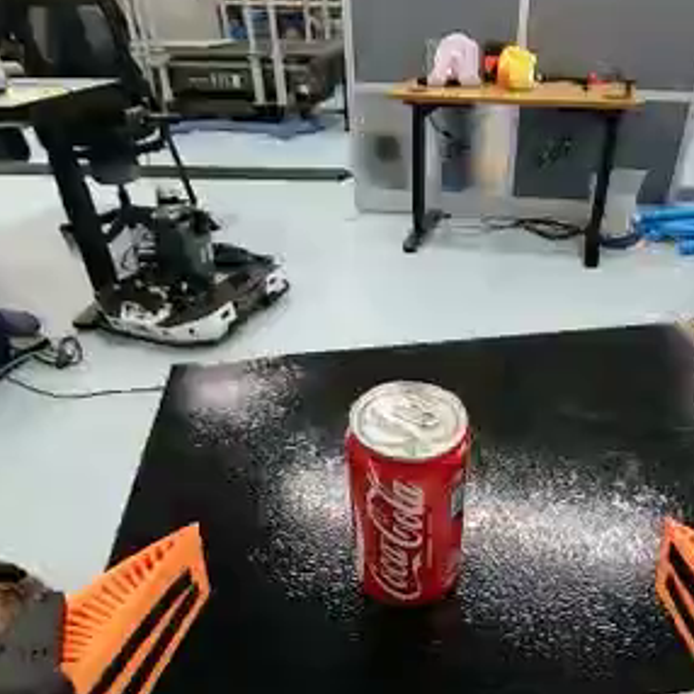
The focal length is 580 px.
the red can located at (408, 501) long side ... 12 centimeters
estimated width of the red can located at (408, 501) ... 5 centimeters
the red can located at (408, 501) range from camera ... 26 centimeters
